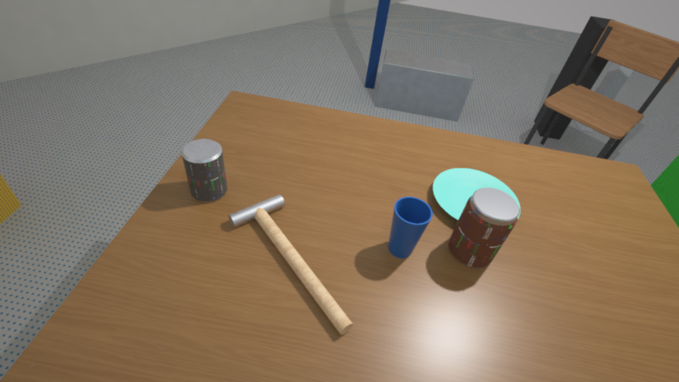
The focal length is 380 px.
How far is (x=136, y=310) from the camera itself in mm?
588

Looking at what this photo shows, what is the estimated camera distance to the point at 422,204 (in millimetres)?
679

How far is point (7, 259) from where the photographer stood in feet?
5.22

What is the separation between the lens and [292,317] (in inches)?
23.85

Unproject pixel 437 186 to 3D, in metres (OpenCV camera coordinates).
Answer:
(0.222, -0.011, 0.851)

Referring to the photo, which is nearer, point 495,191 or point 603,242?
point 495,191

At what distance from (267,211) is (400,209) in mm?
262

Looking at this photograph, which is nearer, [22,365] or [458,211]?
[22,365]

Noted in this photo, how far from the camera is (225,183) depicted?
30.39 inches

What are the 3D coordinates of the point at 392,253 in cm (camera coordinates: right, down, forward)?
(10.2, 11.9, 71.6)

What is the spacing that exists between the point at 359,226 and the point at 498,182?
1.191 feet

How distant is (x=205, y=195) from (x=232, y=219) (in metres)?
0.09

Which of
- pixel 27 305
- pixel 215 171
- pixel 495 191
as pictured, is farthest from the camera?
pixel 27 305

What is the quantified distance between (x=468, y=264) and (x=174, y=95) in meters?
2.51

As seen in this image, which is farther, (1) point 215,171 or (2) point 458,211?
(2) point 458,211

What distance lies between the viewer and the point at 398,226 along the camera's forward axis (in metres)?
0.66

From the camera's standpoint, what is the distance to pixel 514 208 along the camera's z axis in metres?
0.65

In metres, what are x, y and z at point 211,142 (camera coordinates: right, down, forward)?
(-0.249, -0.095, 0.734)

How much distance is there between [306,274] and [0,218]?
1.83m

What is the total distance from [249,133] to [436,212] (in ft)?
1.63

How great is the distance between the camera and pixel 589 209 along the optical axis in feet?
2.88

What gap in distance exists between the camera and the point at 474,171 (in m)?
0.90

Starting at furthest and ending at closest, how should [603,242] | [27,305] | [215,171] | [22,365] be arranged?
[27,305], [603,242], [215,171], [22,365]
